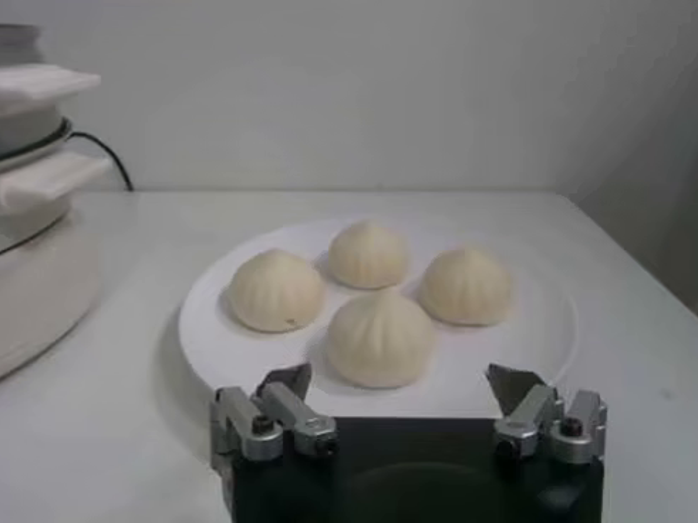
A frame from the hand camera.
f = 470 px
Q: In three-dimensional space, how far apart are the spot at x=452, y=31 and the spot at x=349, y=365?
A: Going straight from the spot at x=452, y=31 to the spot at x=349, y=365 covers 46.0 cm.
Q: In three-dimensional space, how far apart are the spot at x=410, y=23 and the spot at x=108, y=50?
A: Going straight from the spot at x=410, y=23 to the spot at x=108, y=50 covers 38.1 cm.
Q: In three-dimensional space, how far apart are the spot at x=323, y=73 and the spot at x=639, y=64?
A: Going straight from the spot at x=323, y=73 to the spot at x=639, y=64 covers 41.1 cm.
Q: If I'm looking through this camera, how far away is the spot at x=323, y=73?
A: The estimated depth of the spot at x=323, y=73 from the camera is 60.4 cm.
